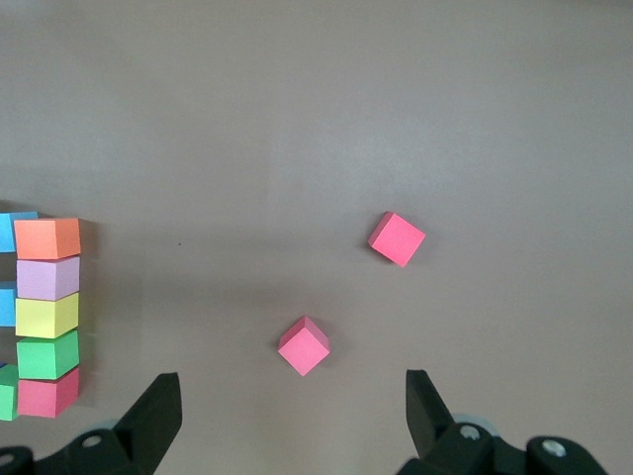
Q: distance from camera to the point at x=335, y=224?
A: The point at x=335, y=224 sits about 63.9 centimetres away.
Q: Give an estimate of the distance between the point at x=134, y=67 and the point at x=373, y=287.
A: It comes to 53.0 centimetres.
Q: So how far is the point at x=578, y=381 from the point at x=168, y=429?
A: 76.1 centimetres
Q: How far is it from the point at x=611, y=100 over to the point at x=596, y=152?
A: Straight line: 8.5 centimetres.
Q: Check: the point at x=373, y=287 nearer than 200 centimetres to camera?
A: yes
